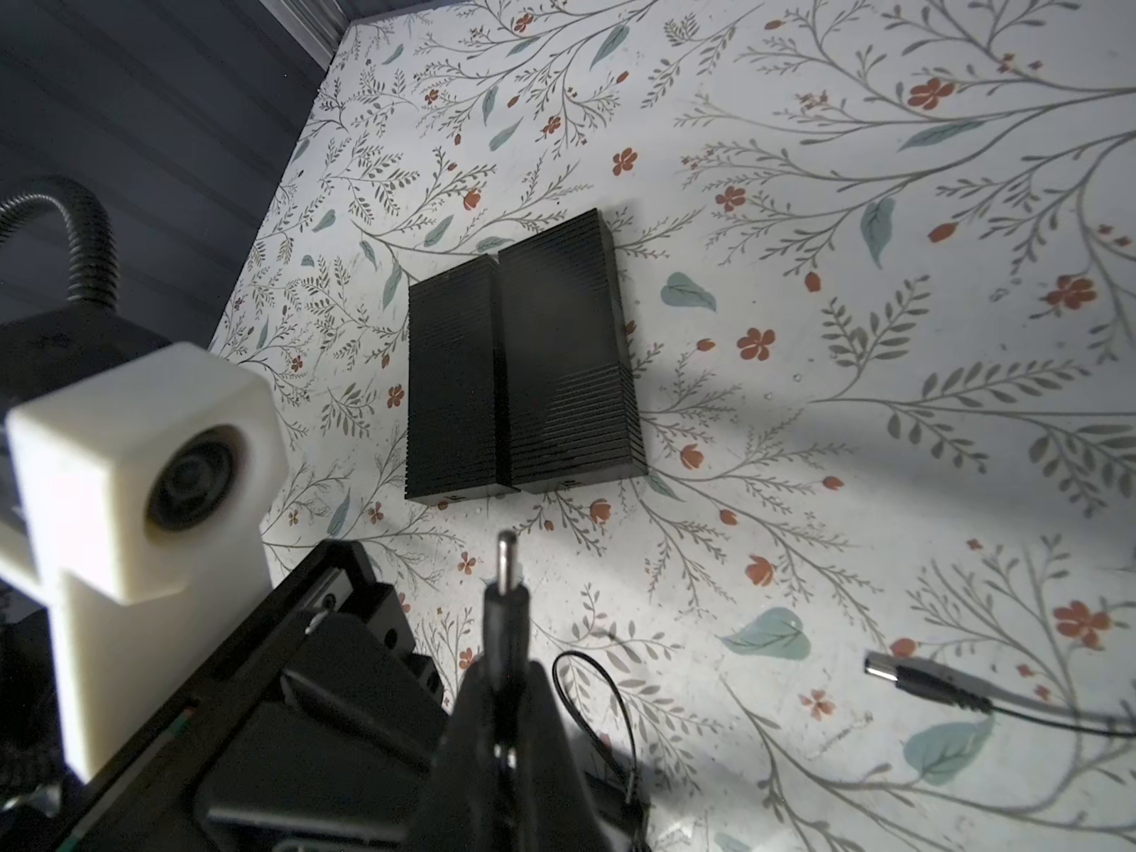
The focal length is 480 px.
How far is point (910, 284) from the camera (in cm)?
20.9
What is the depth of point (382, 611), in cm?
15.7
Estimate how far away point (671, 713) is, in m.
0.215
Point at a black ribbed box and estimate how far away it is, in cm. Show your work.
Pixel: (459, 397)
Opposite edges: (442, 272), (461, 499)
Apparent size = √((461 − 442)² + (499 − 272)²) = 228 px
Real size ≈ 14.1 cm
Depth = focal length × real size / apparent size = 480 × 14.1 / 228 = 29.7 cm
